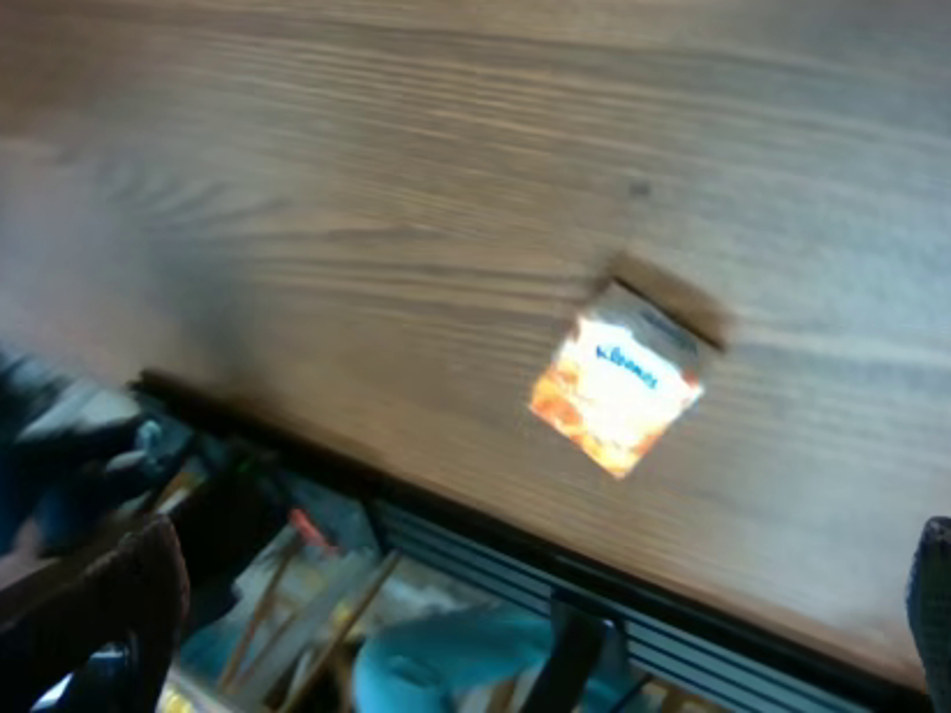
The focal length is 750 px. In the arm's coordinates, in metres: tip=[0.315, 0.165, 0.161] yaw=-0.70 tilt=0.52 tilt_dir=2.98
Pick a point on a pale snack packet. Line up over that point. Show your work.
Pale snack packet: at (621, 385)
Going straight down, the gripper lands at: (811, 80)
Offset right in the image ≈ -0.039 m
Offset up in the image ≈ -0.118 m
Image right, in the arm's axes = (cos(yaw), sin(yaw)) = (cos(-0.70), sin(-0.70)) = (0.765, -0.644)
Image up, in the arm's axes = (-sin(yaw), cos(yaw)) = (0.644, 0.765)
Move = offset right · image right + offset up · image up = -0.039 · (0.765, -0.644) + (-0.118) · (0.644, 0.765) = (-0.106, -0.065) m
Target = tip + move = (0.315, 0.165) + (-0.106, -0.065) = (0.209, 0.100) m
Distance to move = √((-0.106)² + (-0.065)²) = 0.124 m
Already lined up (within 0.02 m)? 0.124 ≥ 0.02, so no
